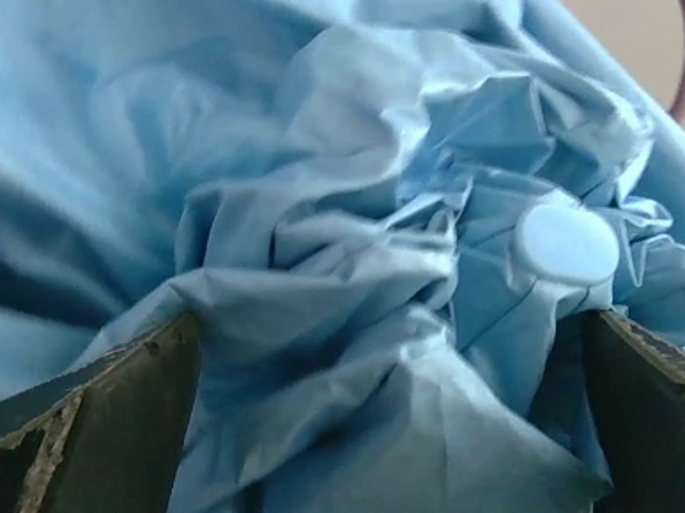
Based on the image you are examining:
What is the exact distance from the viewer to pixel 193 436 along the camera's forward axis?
148 millimetres

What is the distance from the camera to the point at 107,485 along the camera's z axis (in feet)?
0.349

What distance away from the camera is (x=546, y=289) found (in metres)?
0.129

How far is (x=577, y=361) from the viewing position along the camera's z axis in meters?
0.143

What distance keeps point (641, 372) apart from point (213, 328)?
81mm

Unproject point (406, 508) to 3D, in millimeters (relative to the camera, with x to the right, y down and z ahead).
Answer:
(12, 46, 126)

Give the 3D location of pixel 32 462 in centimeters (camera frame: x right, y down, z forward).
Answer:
(-3.6, 2.4, 8.5)

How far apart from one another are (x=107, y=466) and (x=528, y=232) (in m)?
0.083

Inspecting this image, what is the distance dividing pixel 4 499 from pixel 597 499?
3.85 inches

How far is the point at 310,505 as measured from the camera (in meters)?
0.132

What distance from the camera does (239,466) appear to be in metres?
0.138

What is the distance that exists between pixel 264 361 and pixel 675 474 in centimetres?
8.0

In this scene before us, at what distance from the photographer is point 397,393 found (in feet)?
0.404

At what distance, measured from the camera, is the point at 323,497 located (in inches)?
5.15

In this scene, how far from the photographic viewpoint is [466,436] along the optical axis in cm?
12.2

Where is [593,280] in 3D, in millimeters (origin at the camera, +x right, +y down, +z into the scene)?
(49, 5, 131)
